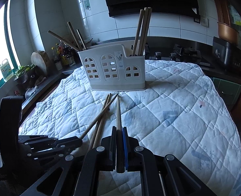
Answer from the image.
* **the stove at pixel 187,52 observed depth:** 0.588 m
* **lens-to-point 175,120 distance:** 0.194 m
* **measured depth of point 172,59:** 0.571 m
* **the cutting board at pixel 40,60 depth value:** 0.632 m
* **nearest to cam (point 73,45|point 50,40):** Point 73,45
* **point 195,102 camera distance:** 0.222 m
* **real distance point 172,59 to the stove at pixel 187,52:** 0.192 m
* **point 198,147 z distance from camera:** 0.131 m
